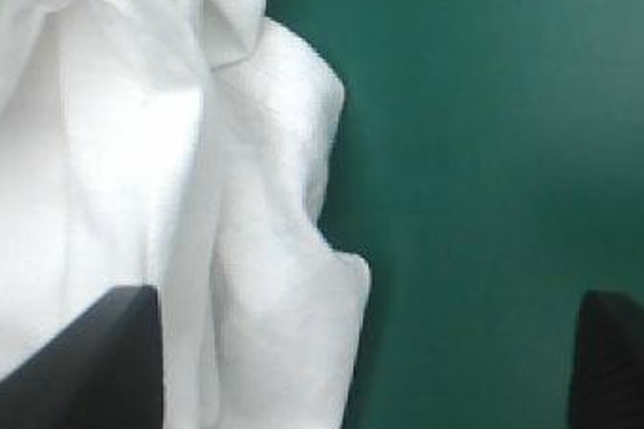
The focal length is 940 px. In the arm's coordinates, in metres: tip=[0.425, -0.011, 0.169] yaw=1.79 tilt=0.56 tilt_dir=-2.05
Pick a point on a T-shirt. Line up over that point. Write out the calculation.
T-shirt: pixel (38, 80)
Spot straight below the gripper: (546, 253)
Offset right in the picture ≈ -0.094 m
Offset up in the picture ≈ 0.035 m
Picture right, in the arm's axes = (cos(yaw), sin(yaw)) = (cos(1.79), sin(1.79)) = (-0.217, 0.976)
Picture up, in the arm's axes = (-sin(yaw), cos(yaw)) = (-0.976, -0.217)
Move = offset right × picture right + offset up × picture up = -0.094 × (-0.217, 0.976) + 0.035 × (-0.976, -0.217) = (-0.014, -0.099) m
Goal = tip + move = (0.425, -0.011) + (-0.014, -0.099) = (0.411, -0.110) m
Length of the move = √((-0.014)² + (-0.099)²) = 0.100 m
Already lined up (within 0.02 m)? 0.100 ≥ 0.02, so no
